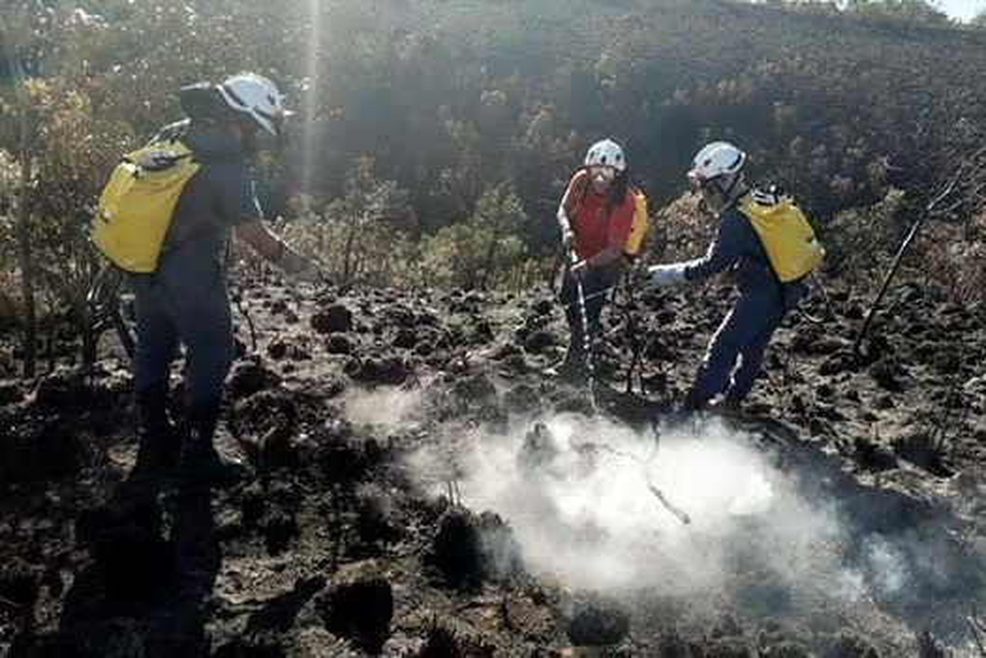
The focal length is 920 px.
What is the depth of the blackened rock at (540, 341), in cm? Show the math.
Edge pixels: (523, 342), (555, 342)
Real size ~ 29.6 cm
Size in pixels = 555 - 523 = 32 px
Depth = focal length * real size / size in pixels = 920 * 29.6 / 32 = 851.0 cm
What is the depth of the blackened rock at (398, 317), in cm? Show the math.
Edge pixels: (384, 316), (415, 317)
Real size ~ 32.3 cm
Size in pixels = sqrt((415 - 384)**2 + (317 - 316)**2) = 31 px
Depth = focal length * real size / size in pixels = 920 * 32.3 / 31 = 958.6 cm
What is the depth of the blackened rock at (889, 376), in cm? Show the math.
Edge pixels: (869, 373), (900, 373)
Real size ~ 27.5 cm
Size in pixels = 900 - 869 = 31 px
Depth = focal length * real size / size in pixels = 920 * 27.5 / 31 = 816.1 cm
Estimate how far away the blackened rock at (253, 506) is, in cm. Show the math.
Edge pixels: (255, 483), (251, 529)
Real size ~ 24.5 cm
Size in pixels = sqrt((255 - 251)**2 + (529 - 483)**2) = 46 px
Depth = focal length * real size / size in pixels = 920 * 24.5 / 46 = 490.0 cm
